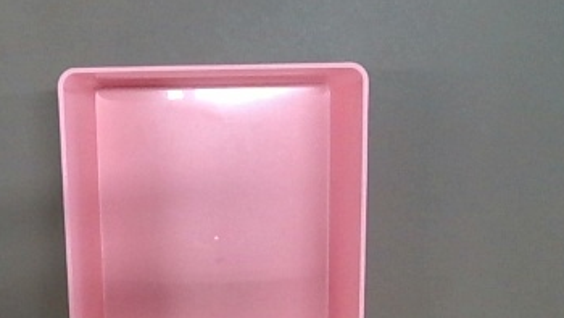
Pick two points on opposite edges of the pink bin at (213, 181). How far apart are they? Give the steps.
True size ≈ 24.5 cm
Opposite edges: (68, 260), (363, 254)
Size in the image = √((363 - 68)² + (260 - 254)²) = 295 px
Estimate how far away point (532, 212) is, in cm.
59.4
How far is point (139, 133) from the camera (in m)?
0.588
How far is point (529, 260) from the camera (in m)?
0.600
